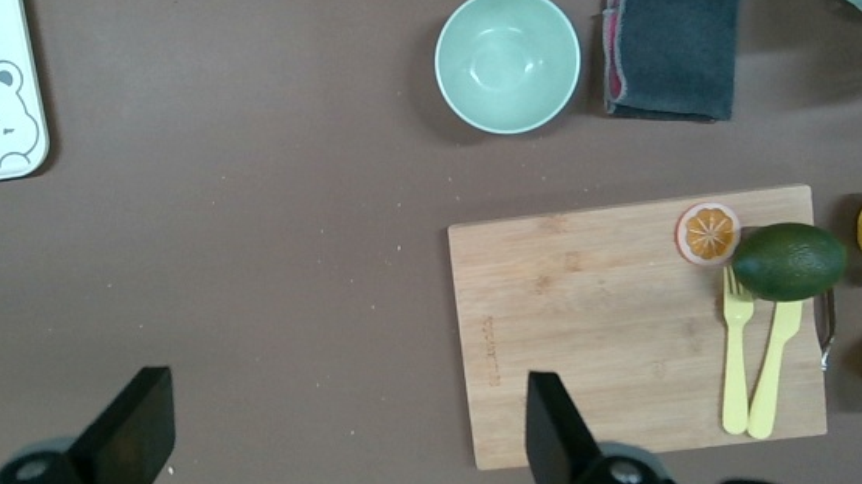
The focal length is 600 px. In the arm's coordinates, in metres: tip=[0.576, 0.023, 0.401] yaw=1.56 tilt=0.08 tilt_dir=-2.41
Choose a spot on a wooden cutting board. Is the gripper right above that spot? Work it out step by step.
Wooden cutting board: at (589, 297)
Going straight down, the gripper lands at: (402, 205)
Gap right in the image: about 0.172 m
Gap up in the image: about -0.085 m
Image right, in the arm's axes = (cos(yaw), sin(yaw)) = (cos(1.56), sin(1.56)) = (0.011, 1.000)
Image up, in the arm's axes = (-sin(yaw), cos(yaw)) = (-1.000, 0.011)
Move = gap right * image right + gap up * image up = 0.172 * (0.011, 1.000) + (-0.085) * (-1.000, 0.011) = (0.087, 0.171) m
Target = tip + move = (0.576, 0.023) + (0.087, 0.171) = (0.663, 0.194) m
Length of the move = sqrt(0.087^2 + 0.171^2) = 0.192 m
Lined up (within 0.02 m)? 0.192 >= 0.02, so no
